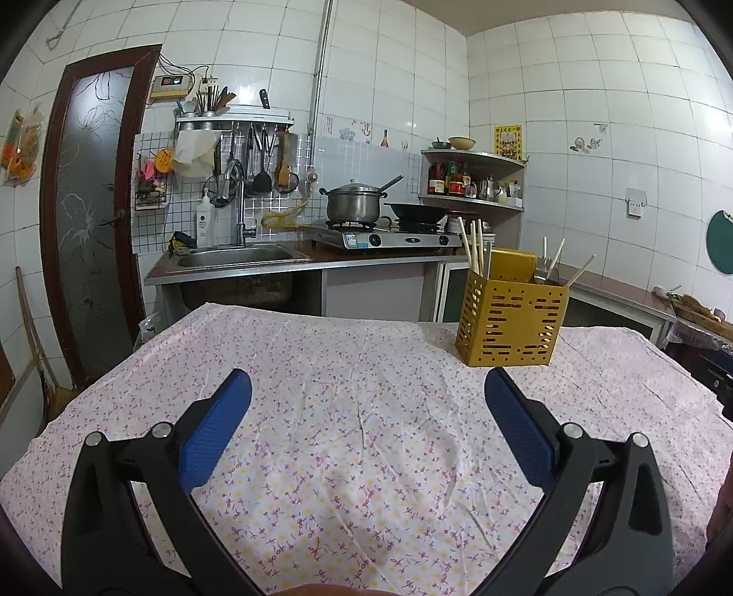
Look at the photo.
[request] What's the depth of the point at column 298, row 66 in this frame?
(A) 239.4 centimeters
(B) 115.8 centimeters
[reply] B
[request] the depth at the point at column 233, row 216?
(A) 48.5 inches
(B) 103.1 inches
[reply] A
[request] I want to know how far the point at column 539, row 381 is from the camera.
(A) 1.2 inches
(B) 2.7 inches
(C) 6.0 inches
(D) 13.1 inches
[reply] D
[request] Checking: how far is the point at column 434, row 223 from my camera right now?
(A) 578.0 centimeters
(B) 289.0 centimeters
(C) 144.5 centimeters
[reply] C
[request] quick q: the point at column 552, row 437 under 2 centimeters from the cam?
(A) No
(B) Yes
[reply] A
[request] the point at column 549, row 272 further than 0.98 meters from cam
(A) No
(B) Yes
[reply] A
